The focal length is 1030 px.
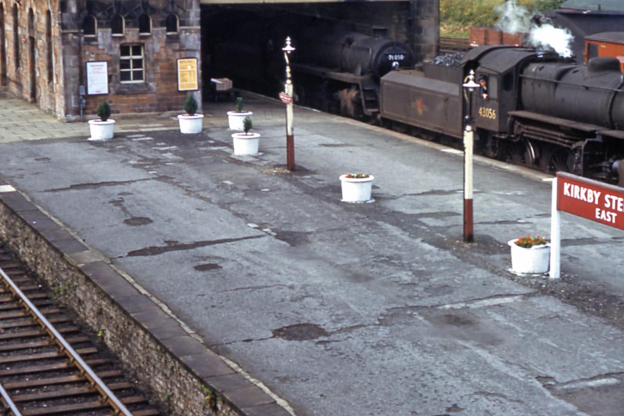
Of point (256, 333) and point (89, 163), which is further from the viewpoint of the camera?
point (89, 163)

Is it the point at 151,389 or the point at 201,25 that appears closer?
the point at 151,389

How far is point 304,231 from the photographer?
15.6 meters

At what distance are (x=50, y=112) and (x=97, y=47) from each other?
265cm

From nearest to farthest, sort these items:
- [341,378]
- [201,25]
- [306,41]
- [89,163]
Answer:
1. [341,378]
2. [89,163]
3. [306,41]
4. [201,25]

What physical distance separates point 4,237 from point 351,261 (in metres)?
7.53

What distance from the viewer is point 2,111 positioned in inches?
1132

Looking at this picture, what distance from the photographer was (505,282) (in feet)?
42.8

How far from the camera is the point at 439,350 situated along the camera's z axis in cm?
1076

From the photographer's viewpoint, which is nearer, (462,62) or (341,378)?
(341,378)

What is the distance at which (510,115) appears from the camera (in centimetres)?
2121

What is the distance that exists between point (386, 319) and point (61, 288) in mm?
5720

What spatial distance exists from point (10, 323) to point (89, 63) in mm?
13117

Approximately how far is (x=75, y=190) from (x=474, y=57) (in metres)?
9.22

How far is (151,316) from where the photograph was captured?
1186 centimetres

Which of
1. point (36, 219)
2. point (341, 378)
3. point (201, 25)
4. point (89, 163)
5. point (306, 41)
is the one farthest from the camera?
point (201, 25)

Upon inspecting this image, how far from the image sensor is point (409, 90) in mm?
24994

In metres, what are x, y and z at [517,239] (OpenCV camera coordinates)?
(2.80, 0.42, 13.90)

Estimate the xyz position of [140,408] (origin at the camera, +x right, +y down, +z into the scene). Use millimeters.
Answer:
(-1881, 2204, 11510)

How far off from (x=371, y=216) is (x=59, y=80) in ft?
43.5

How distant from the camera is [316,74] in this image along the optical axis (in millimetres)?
30658

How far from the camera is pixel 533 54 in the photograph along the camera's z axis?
21.4 meters

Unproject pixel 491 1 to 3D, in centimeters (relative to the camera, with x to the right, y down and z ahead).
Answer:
(943, -1082, 5320)
